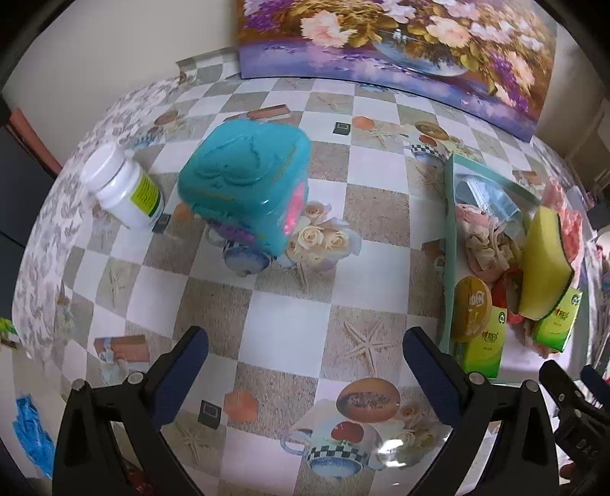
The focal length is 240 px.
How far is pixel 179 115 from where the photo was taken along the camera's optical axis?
0.301 metres

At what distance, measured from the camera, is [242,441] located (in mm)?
151

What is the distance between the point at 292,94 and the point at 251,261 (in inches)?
10.80

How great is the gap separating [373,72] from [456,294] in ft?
1.194

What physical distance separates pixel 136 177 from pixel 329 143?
21.6cm

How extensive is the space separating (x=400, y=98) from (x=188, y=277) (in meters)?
0.394

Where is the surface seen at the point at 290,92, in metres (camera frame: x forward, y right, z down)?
(0.297, -0.021, -0.266)

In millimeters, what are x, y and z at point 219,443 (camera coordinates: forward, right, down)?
(149, -74, 158)

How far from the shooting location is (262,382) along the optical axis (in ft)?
0.556

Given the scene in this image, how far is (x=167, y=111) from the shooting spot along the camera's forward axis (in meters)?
0.314

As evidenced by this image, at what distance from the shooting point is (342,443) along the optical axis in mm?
148

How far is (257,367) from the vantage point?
0.174m

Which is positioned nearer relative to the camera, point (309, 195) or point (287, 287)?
point (287, 287)

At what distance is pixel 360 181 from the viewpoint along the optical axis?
229 millimetres

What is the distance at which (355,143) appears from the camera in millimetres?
249

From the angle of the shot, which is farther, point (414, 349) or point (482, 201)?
point (482, 201)

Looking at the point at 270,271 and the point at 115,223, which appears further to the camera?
the point at 115,223
